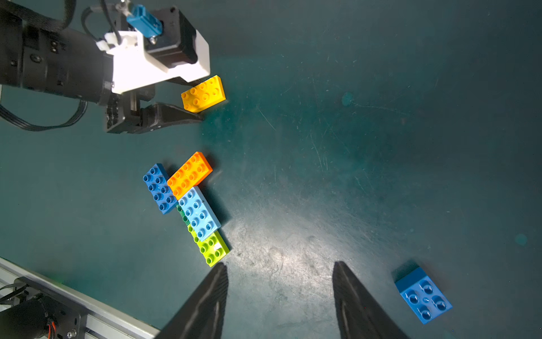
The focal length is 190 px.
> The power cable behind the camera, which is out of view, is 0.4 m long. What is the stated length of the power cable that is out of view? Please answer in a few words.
0.4 m
> What's the straight-line gap from fingertip to the small square blue brick located at x=424, y=295?
around 19.2 cm
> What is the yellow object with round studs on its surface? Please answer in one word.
Brick
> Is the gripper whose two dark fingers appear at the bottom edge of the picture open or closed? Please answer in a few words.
It is open.
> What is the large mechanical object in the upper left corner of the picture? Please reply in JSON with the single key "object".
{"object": "robot arm"}
